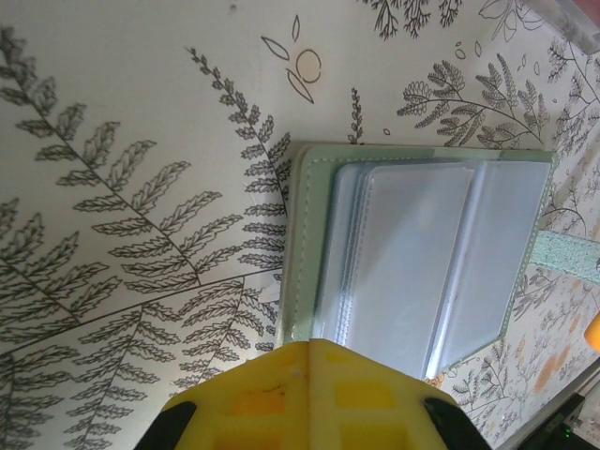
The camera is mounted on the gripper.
### How far off is point (20, 171) from whoever took this picture, in centimeters? Leave out the unit.
5.9

### Does point (473, 163) appear deeper in the image than point (94, 195)? (yes/no)
Yes.

### What distance is point (174, 341) from the camera at, in centimeters? Leave out the unit.
8.6

### Depth estimate for point (270, 90), please. In centimeters, please. Leave out the unit.
8.1

### Which is the more distant of point (274, 316) and point (153, 262)?
point (274, 316)

### Find the distance between point (274, 316) and point (473, 163). In centimeters, please. Leave out the unit.
8.7

